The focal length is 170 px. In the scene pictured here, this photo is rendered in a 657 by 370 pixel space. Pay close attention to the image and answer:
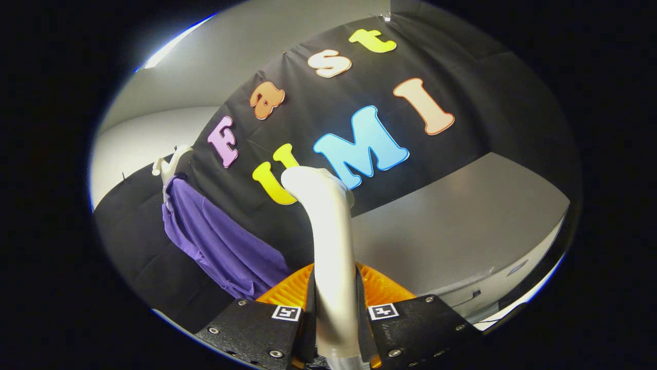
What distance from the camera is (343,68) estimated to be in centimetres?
55.8

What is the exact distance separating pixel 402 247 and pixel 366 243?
0.310 feet

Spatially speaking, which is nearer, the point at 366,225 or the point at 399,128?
the point at 366,225

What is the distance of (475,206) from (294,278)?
0.33 metres

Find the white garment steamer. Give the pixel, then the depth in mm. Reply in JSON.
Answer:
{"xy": [328, 236], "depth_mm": 123}

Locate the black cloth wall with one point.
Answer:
(462, 77)

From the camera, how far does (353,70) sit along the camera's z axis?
547 mm

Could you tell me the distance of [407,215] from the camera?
359 mm

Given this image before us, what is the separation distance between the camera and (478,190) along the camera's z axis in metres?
0.26

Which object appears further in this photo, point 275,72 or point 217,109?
point 217,109

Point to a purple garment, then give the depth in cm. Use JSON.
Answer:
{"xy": [220, 241], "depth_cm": 29.2}

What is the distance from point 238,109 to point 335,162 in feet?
2.33

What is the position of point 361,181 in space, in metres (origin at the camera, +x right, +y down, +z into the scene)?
(0.120, -0.049, 0.713)

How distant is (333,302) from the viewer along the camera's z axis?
89mm

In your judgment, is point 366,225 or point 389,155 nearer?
point 366,225

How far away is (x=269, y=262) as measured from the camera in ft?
1.08

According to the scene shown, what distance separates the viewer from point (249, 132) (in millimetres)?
802

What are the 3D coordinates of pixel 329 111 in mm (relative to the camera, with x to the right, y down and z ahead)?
(-19, -399, 654)

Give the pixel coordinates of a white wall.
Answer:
[154, 133]

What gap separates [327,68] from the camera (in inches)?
22.77

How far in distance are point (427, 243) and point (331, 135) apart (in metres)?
0.60

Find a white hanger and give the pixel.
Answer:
(172, 164)
